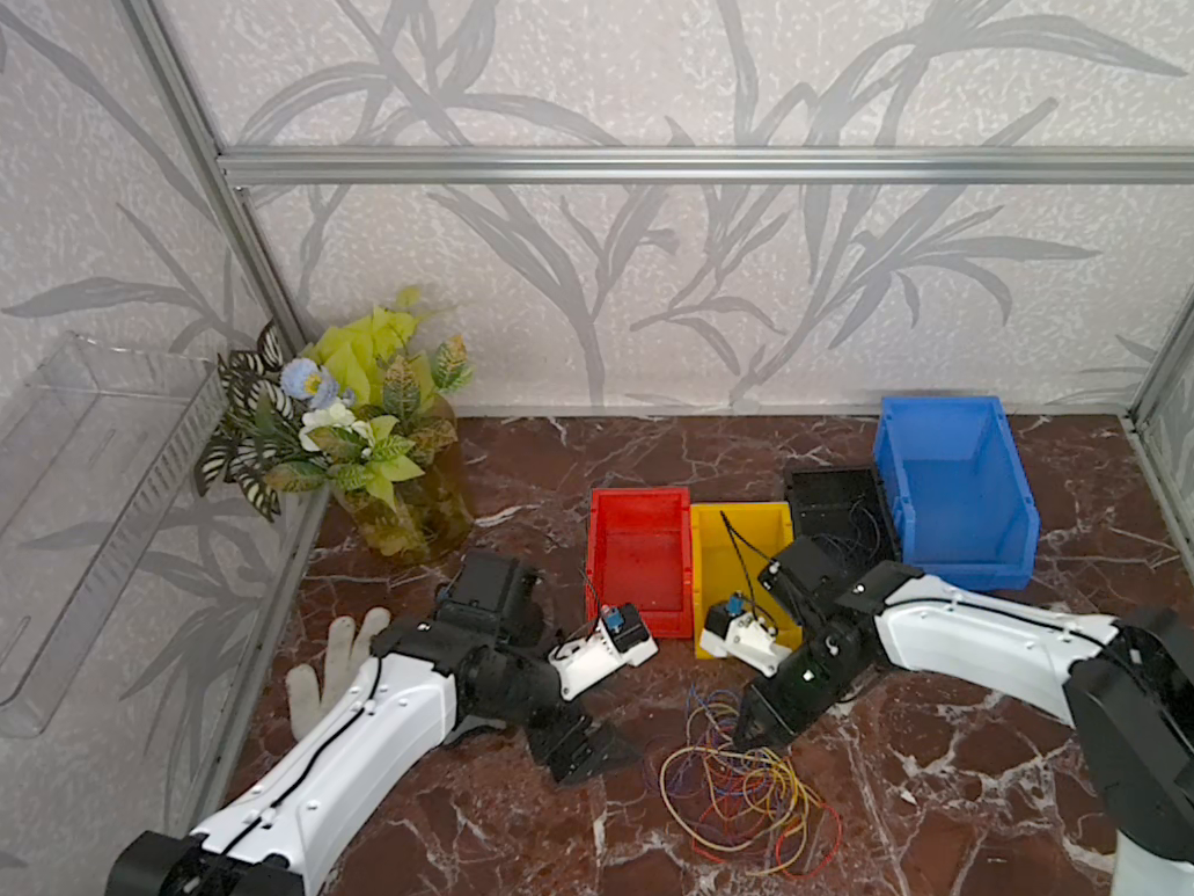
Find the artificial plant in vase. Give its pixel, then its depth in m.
(357, 413), 0.913 m
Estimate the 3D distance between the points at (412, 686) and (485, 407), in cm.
75.5
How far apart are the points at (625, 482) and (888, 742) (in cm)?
48.1
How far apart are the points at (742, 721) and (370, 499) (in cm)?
45.7
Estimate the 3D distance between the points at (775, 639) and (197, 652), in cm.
65.1
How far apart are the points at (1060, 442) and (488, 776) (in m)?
0.873
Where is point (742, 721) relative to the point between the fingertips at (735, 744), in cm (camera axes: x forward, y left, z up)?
-2.0, -0.6, 2.9
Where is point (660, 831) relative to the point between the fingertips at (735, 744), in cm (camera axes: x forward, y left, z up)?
-1.0, 7.6, -8.4
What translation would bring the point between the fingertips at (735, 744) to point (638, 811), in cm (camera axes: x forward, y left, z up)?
0.7, 10.0, -7.1
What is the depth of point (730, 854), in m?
0.838
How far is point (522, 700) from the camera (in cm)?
71.0
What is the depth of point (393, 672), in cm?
57.7
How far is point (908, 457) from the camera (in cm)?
102.8
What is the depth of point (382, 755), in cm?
52.3
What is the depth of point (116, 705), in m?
0.838
